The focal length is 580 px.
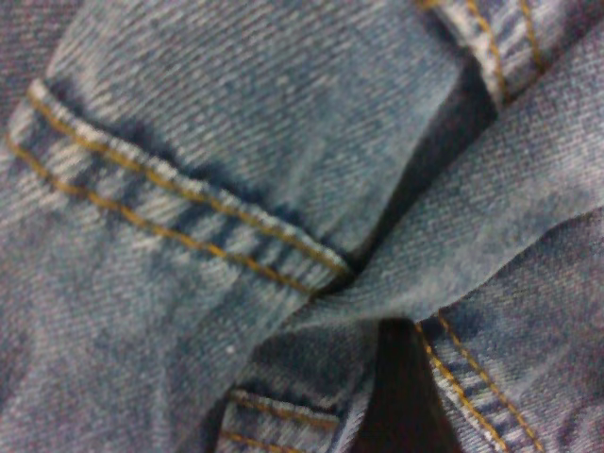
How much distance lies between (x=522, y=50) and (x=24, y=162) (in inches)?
3.52

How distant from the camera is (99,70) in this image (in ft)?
0.305

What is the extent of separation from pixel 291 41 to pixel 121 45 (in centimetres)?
2.7

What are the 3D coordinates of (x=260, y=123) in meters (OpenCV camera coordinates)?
(-0.008, -0.018, 0.095)

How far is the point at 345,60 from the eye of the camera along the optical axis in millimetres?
95

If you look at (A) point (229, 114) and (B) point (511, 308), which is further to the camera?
(B) point (511, 308)

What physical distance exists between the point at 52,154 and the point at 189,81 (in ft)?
0.084

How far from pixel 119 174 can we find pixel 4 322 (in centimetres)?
3.6

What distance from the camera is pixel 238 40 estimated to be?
0.092 metres

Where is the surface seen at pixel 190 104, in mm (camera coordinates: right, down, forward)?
(-19, -21, 93)

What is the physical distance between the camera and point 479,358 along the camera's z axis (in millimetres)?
125

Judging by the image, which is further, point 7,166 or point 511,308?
point 511,308

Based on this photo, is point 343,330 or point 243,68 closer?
point 243,68

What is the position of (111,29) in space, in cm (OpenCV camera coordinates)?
(-3.1, -3.2, 9.2)

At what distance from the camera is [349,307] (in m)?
0.108

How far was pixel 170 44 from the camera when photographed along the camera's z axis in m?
0.092

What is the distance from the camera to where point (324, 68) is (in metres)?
0.094

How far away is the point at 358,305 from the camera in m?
0.108

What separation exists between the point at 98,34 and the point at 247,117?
0.087 feet

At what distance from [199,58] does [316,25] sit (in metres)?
0.019

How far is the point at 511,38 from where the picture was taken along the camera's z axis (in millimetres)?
105
